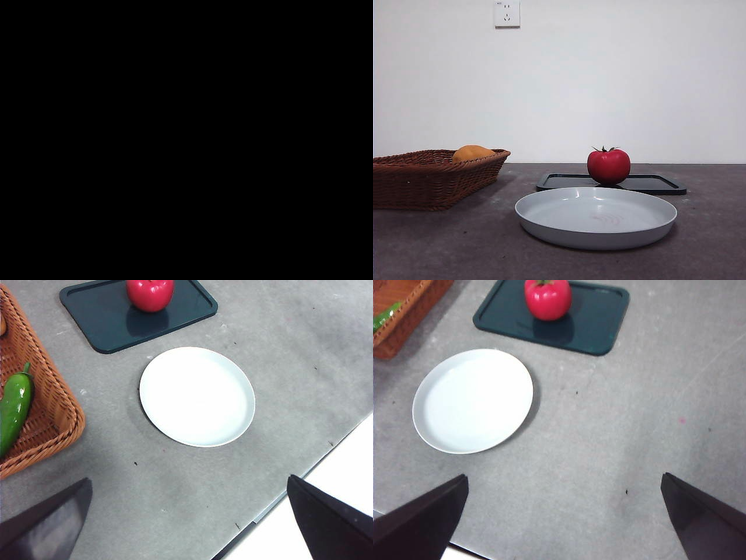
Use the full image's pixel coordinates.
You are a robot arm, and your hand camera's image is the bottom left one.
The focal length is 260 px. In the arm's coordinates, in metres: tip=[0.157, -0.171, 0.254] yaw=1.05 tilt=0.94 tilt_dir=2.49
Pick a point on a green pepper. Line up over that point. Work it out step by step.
Green pepper: pixel (13, 411)
Where the gripper would land: (157, 550)
Error right in the picture ≈ -0.189 m
Error up in the picture ≈ 0.142 m
Picture right, in the arm's axes = (cos(yaw), sin(yaw)) = (cos(1.05), sin(1.05)) = (0.498, 0.867)
Picture up, in the arm's axes = (-sin(yaw), cos(yaw)) = (-0.867, 0.498)
Move = error right × picture right + error up × picture up = -0.189 × (0.498, 0.867) + 0.142 × (-0.867, 0.498) = (-0.217, -0.093) m
Goal = tip + move = (0.157, -0.171) + (-0.217, -0.093) = (-0.060, -0.264) m
Length of the move = √((-0.217)² + (-0.093)²) = 0.236 m
Already lined up (within 0.02 m)? 0.236 ≥ 0.02, so no
